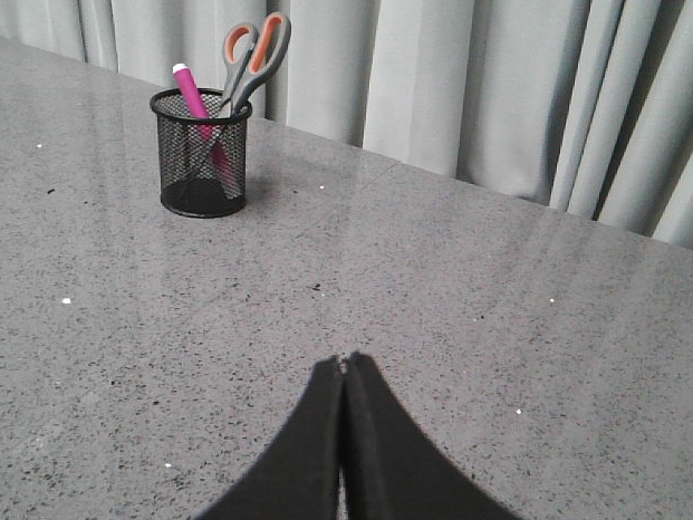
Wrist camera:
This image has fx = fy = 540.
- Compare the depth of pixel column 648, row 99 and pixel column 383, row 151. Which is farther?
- pixel column 383, row 151
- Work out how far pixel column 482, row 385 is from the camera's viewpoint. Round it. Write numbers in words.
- thirty-seven centimetres
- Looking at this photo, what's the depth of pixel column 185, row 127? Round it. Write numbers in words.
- forty-seven centimetres
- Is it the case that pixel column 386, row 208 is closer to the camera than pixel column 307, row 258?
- no
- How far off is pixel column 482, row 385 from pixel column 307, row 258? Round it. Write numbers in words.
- nineteen centimetres
